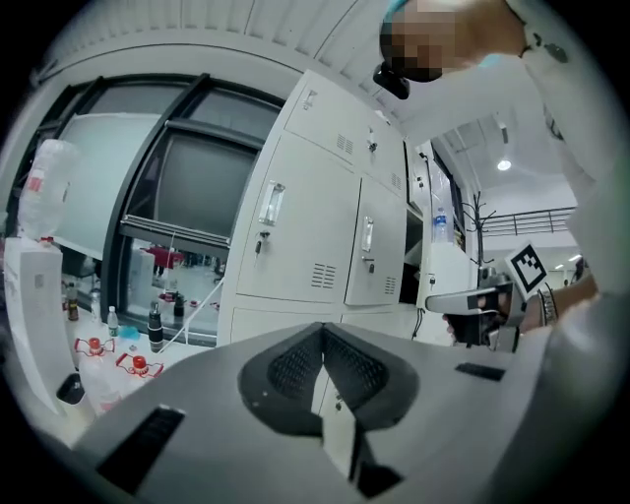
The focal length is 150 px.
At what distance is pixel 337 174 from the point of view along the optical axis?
423 millimetres

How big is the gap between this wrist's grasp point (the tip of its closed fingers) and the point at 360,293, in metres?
0.357

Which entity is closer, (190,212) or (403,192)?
(403,192)

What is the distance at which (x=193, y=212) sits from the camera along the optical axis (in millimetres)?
873

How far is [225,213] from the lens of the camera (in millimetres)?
974

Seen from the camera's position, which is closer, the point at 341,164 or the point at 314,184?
the point at 314,184

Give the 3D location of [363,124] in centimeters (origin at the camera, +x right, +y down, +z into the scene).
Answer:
(19.8, -54.1, 50.6)

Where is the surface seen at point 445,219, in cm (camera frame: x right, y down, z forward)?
(74.1, -18.6, 69.4)

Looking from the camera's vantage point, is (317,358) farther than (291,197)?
No

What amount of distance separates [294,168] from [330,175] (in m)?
0.110

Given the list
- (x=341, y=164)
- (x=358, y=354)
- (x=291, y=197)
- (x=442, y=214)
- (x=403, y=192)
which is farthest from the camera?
(x=442, y=214)

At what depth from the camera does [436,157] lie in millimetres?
3243

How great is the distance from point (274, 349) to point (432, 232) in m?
0.971

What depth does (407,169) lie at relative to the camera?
63.4 centimetres

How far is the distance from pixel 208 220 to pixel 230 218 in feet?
0.549

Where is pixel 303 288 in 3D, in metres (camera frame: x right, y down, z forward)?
(-0.034, 0.094, 0.363)

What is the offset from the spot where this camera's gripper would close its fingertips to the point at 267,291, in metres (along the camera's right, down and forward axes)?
(-0.121, 0.039, 0.211)

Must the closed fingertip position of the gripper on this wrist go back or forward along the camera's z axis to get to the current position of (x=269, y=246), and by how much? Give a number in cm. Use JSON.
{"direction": "forward", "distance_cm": 21.8}

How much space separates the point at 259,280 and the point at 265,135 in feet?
4.743

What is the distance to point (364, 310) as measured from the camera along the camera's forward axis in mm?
455

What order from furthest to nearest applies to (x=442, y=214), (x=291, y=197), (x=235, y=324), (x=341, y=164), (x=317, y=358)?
(x=442, y=214) > (x=341, y=164) > (x=291, y=197) > (x=235, y=324) > (x=317, y=358)

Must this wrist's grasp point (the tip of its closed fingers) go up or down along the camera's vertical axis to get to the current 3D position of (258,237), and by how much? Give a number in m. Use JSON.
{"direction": "up", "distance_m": 0.083}

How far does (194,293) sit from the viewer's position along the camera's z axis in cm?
88.4

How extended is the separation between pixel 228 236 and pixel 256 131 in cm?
100.5

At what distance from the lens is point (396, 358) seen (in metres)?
0.054

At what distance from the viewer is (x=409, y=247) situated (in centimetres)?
82.7

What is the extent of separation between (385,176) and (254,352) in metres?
0.669
